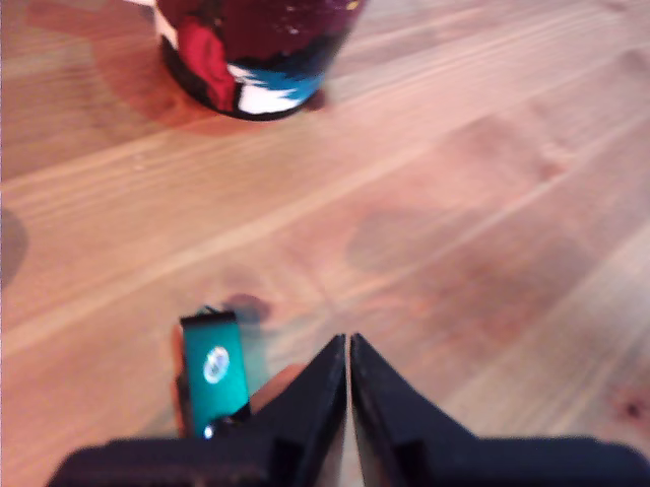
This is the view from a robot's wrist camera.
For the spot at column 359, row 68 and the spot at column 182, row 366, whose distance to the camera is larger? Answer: spot at column 359, row 68
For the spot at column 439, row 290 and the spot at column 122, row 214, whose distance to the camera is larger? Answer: spot at column 439, row 290
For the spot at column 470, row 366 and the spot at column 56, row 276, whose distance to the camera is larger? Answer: spot at column 470, row 366
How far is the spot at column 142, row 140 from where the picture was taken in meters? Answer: 0.163
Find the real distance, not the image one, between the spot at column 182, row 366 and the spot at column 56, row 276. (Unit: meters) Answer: 0.046
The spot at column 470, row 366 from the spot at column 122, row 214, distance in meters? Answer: 0.131
